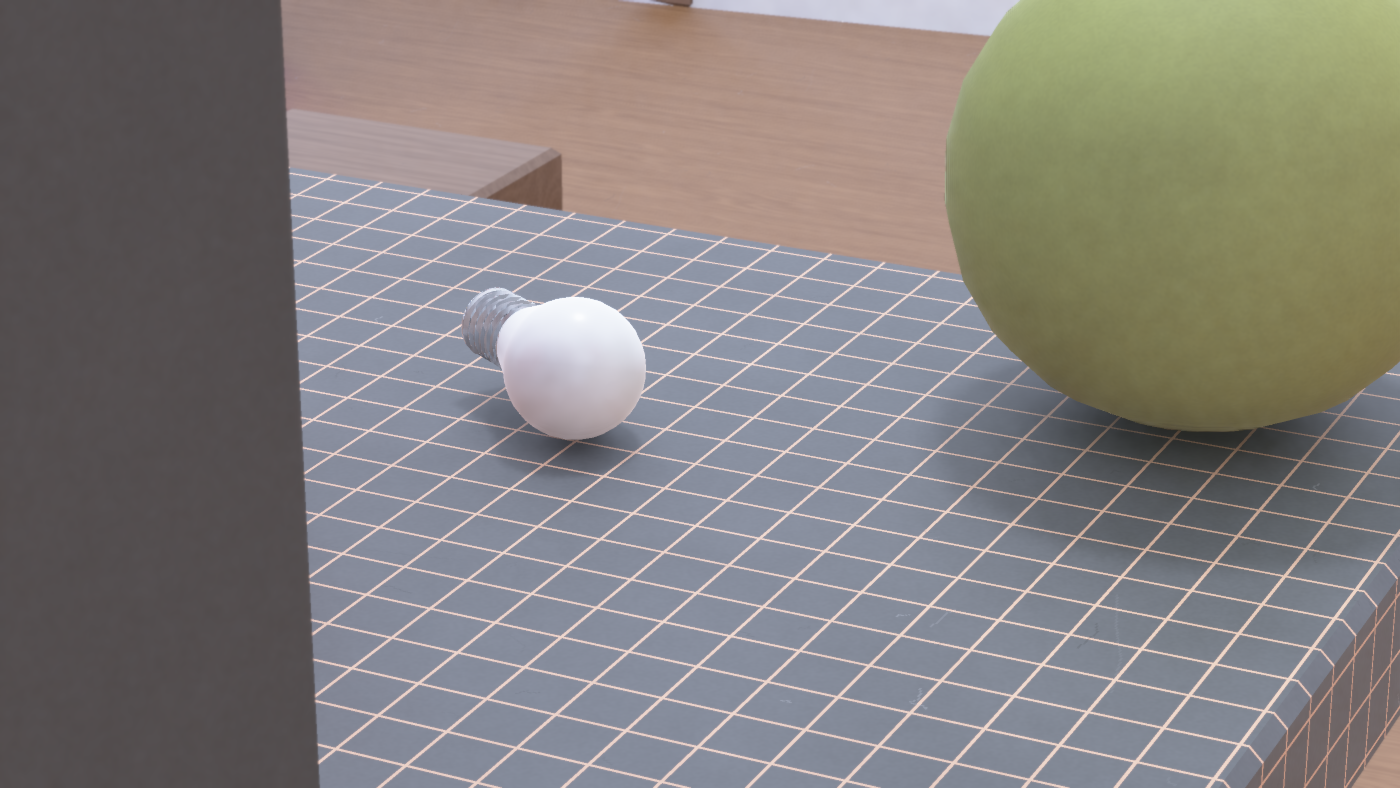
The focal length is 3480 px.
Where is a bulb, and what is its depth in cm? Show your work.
Location: (559, 360)
Opposite edges: (507, 390), (613, 309)
Apparent span = √((613 − 507)² + (390 − 309)²) = 133 px
Real span ≈ 2.1 cm
Depth = focal length × real span ÷ apparent span = 3480 × 2.1 ÷ 133 = 54.9 cm
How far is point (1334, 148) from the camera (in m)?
0.510
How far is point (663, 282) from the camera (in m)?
0.618
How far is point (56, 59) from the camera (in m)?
0.234
